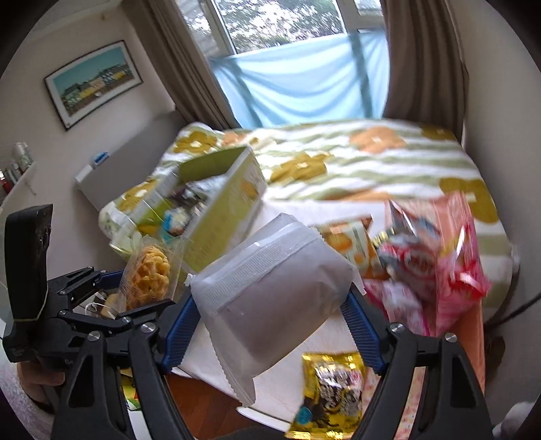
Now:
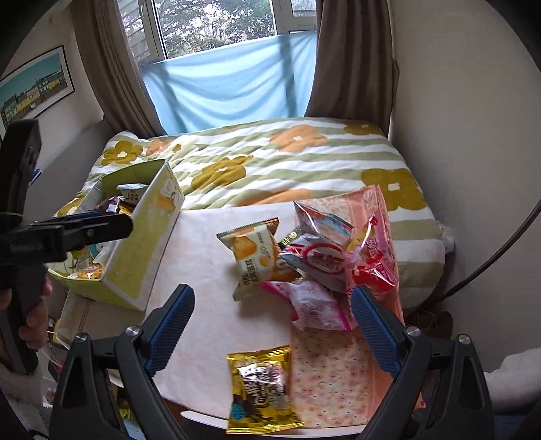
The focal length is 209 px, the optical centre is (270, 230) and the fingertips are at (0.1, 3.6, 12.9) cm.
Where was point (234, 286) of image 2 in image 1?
[321, 282]
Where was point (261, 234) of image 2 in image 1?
[357, 230]
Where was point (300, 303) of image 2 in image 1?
[395, 307]
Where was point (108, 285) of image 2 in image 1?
[180, 264]
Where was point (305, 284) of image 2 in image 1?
[399, 287]
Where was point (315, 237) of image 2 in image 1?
[413, 239]
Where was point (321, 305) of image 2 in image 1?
[411, 310]
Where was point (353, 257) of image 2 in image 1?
[447, 263]
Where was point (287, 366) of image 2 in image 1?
[365, 371]
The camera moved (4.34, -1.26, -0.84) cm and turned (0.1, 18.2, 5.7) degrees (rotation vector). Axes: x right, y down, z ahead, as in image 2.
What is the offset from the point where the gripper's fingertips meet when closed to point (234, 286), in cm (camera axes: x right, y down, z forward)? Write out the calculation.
In image 1: (321, 282)
Lens distortion: too large to triangulate
Depth ≈ 32.6 cm
Right of the camera ≈ -5.9 cm
Down from the camera ≈ 9.0 cm
Offset = (right, down, depth) - fingertips = (-5.9, 9.0, 32.6) - (0.1, 3.6, 12.9) = (-6.0, 5.4, 19.7) cm
If I closed now, would that point be between the fingertips? no
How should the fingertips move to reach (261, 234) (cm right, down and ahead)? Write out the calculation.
In image 1: (357, 230)
Lens distortion: too large to triangulate
Depth ≈ 31.6 cm
Right of the camera = (x - centre x) * depth / focal length = (261 - 270) * 31.6 / 209 = -1.4 cm
Down from the camera = (y - centre y) * depth / focal length = (234 - 230) * 31.6 / 209 = 0.6 cm
Offset = (right, down, depth) - fingertips = (-1.4, 0.6, 31.6) - (0.1, 3.6, 12.9) = (-1.5, -3.0, 18.7) cm
If I closed now, would that point be between the fingertips? no
